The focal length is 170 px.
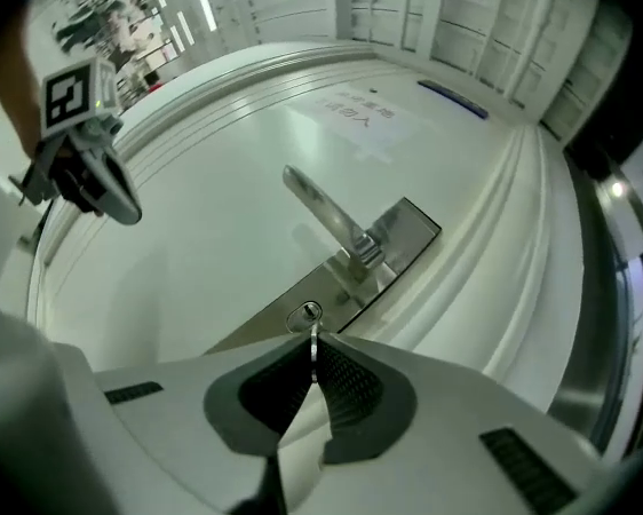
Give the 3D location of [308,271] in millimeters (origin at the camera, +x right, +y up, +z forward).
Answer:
(-16, -17, 208)

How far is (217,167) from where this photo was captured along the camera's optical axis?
28.2 cm

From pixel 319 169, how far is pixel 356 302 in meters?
0.215

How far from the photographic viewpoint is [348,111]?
13.39 inches

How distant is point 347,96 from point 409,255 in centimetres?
48.2

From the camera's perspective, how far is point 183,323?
7.28 inches

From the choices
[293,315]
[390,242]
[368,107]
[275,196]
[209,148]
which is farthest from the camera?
[368,107]

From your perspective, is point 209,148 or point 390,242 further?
point 209,148

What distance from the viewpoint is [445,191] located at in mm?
251

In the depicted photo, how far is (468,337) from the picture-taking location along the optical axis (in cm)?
13.2

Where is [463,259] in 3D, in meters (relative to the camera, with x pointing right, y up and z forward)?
(0.171, -0.003, 0.176)

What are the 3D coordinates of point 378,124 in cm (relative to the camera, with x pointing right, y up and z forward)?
(12.9, 29.7, 31.9)

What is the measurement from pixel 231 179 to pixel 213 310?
0.727 feet

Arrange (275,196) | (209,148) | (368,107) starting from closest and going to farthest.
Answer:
(275,196)
(209,148)
(368,107)

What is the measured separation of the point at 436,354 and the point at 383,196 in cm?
21.5

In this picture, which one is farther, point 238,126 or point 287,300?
point 238,126

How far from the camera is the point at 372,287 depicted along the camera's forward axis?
0.190 metres

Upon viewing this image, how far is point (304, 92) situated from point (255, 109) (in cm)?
16.5

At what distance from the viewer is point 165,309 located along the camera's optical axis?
0.624 feet

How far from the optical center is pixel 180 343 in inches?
6.89

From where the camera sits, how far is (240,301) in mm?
196

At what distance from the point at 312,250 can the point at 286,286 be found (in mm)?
56
